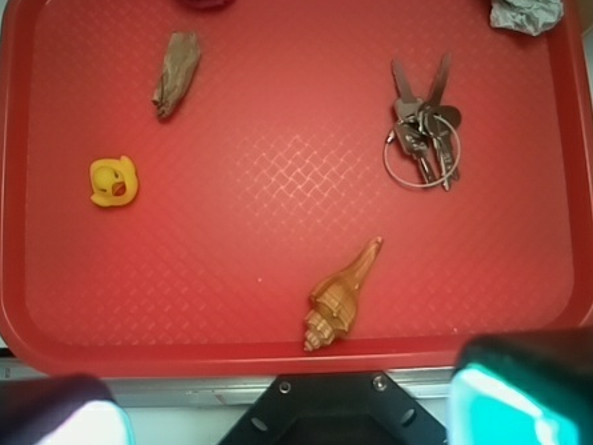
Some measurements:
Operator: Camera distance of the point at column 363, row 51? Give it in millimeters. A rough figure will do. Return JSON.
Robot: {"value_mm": 314}
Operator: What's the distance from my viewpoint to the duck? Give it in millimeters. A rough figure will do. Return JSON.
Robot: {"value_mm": 283}
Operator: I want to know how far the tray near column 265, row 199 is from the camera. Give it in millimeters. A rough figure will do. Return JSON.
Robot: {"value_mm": 299}
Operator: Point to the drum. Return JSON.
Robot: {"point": null}
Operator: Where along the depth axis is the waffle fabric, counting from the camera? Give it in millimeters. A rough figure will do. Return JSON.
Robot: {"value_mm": null}
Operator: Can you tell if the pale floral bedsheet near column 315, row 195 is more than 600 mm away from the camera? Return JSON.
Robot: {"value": null}
